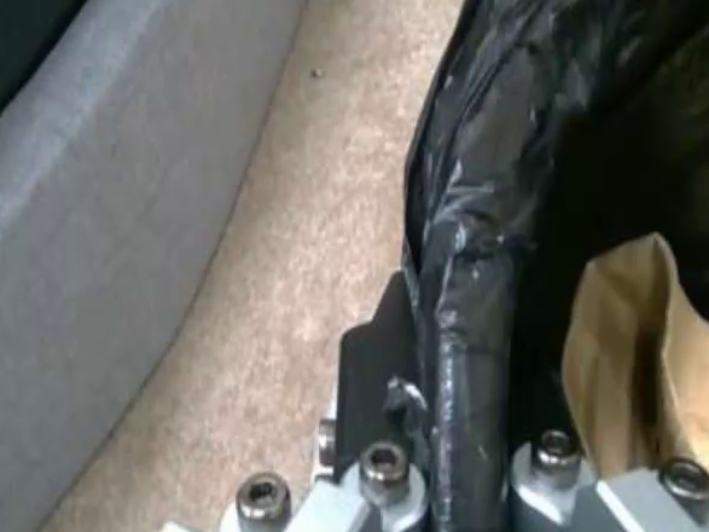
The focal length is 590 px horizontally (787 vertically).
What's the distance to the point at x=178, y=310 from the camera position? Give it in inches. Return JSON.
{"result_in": 20.1}
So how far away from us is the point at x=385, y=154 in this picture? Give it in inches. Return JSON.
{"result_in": 22.0}
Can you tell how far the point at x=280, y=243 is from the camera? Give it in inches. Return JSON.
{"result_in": 21.0}
